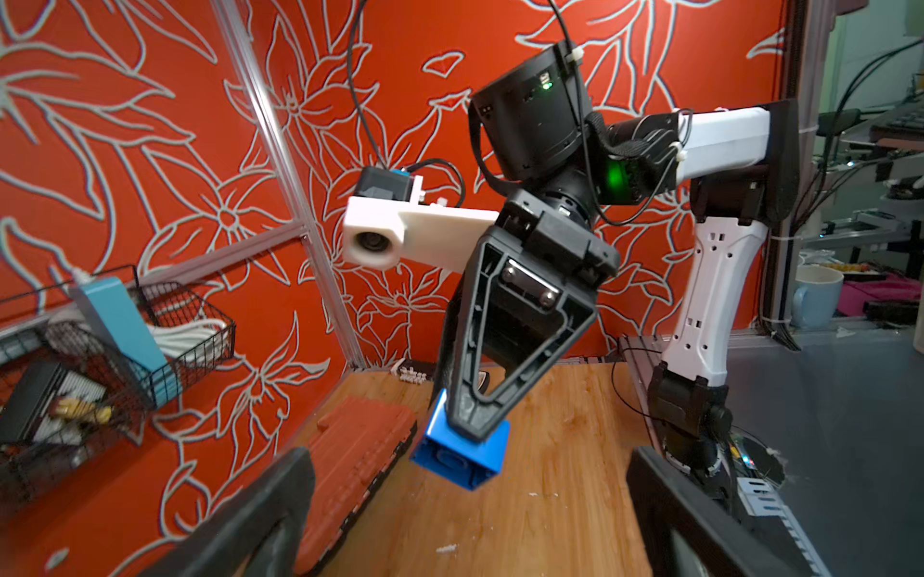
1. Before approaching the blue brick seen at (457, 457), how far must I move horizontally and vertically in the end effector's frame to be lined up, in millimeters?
left 4 mm; down 28 mm
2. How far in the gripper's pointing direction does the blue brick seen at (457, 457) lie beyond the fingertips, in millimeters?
22 mm
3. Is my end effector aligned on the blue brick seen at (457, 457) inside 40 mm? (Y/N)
Y
